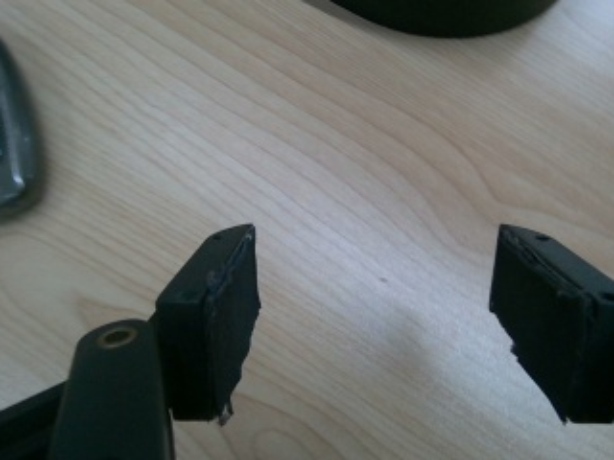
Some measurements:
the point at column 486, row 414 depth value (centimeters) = 14
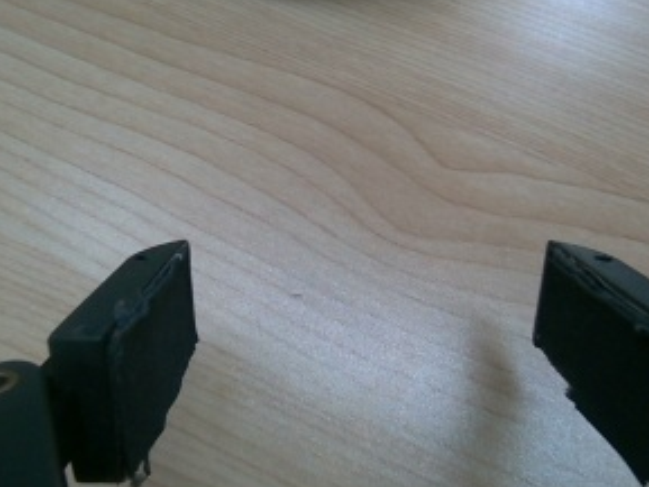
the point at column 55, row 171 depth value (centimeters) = 14
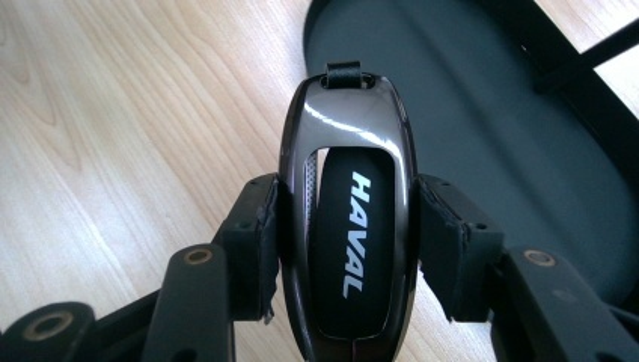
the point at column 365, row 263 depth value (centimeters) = 9
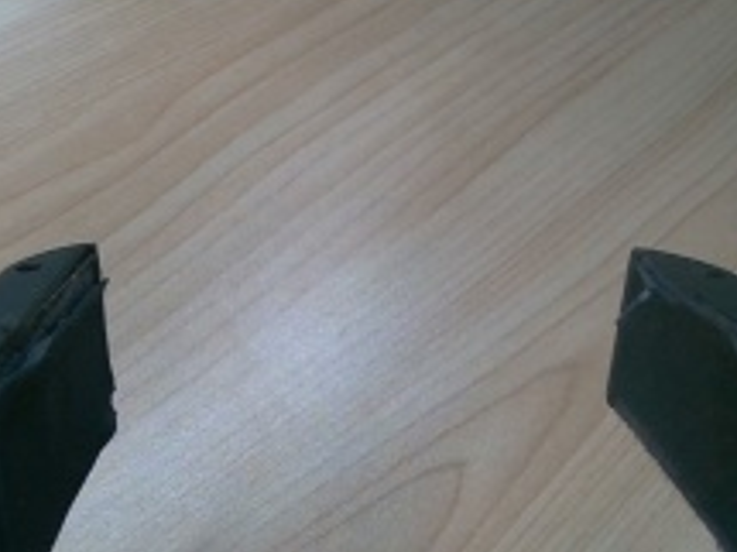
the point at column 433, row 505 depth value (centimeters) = 16
